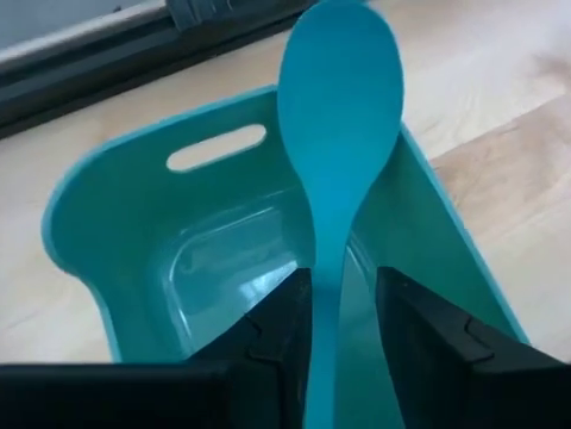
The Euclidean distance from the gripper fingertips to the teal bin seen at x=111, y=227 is 7.4 centimetres.
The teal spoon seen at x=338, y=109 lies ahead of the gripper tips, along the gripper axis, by 1.7 centimetres.
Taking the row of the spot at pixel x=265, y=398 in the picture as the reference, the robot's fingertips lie above it.
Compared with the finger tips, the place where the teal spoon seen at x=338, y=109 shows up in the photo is higher.
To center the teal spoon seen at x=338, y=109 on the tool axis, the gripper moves 0.3 centimetres left and 4.7 centimetres up.
